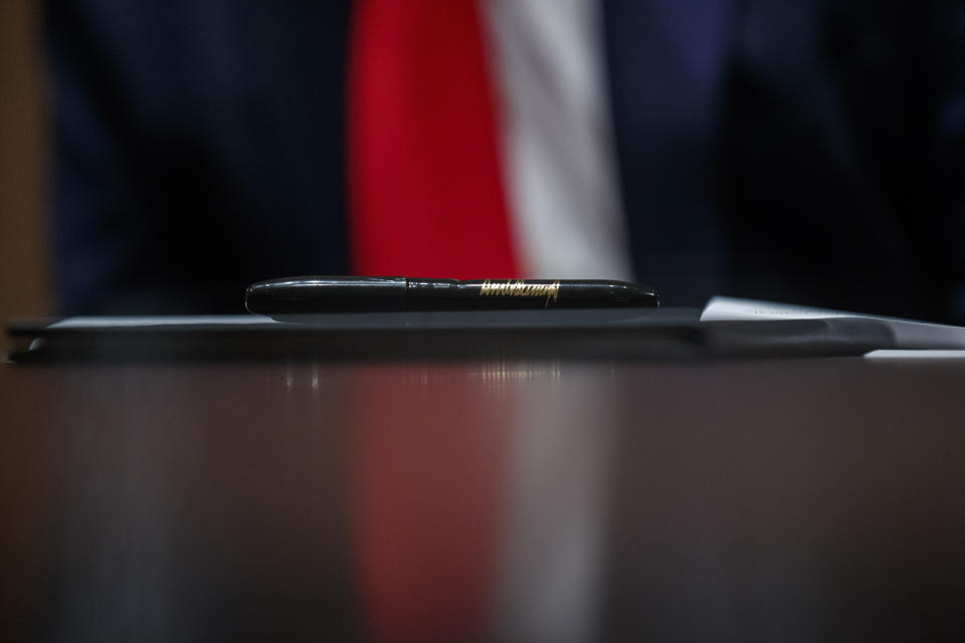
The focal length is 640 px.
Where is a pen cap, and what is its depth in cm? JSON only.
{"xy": [325, 294], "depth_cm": 21.2}
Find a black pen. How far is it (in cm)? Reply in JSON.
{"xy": [440, 294], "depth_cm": 21.6}
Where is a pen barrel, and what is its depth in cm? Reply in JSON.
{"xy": [528, 294], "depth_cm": 21.4}
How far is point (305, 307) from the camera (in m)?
0.21
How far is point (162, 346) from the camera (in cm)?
19.7
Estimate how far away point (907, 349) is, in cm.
19.9
